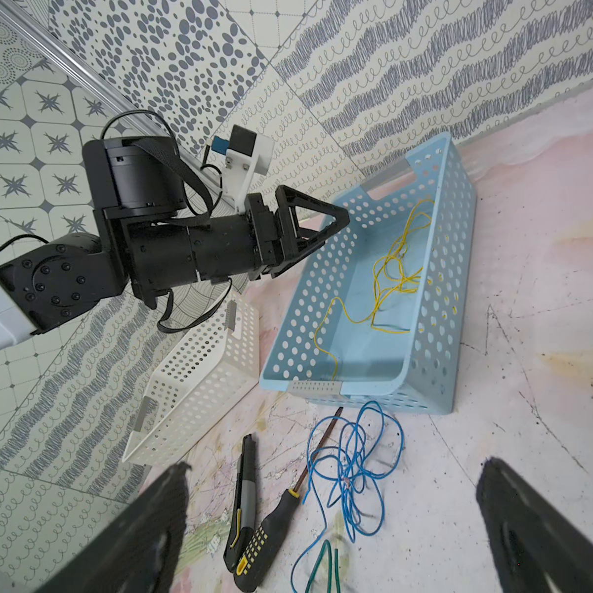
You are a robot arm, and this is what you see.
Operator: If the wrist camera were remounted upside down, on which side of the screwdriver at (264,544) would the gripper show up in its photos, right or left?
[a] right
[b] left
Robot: b
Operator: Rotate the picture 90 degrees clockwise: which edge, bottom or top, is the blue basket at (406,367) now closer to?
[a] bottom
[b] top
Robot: a
